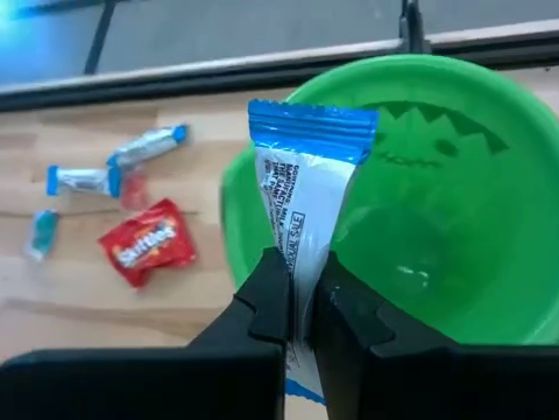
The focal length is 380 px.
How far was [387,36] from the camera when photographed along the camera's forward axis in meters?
1.306

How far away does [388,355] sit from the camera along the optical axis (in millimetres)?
55

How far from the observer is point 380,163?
11.19 inches

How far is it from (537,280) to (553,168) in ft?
0.170

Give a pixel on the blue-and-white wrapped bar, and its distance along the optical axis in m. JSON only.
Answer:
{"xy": [302, 191], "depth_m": 0.090}

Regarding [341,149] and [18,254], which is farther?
[18,254]

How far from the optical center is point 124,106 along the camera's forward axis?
0.427 meters

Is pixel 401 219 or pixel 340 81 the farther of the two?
pixel 401 219

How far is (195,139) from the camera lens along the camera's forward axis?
15.24 inches

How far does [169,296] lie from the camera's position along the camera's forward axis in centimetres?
34.7

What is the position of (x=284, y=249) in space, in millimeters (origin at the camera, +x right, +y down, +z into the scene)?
(1, 9, 92)

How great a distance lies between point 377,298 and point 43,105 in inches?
20.37

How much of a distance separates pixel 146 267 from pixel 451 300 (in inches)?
10.06

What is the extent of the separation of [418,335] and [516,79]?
328mm

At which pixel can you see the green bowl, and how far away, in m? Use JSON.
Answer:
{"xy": [507, 252], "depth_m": 0.220}

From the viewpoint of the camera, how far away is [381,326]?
6.5 centimetres

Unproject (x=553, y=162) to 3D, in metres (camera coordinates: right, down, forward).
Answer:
(0.124, -0.021, 0.173)

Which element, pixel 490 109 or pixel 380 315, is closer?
pixel 380 315

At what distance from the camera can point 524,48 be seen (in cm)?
30.3
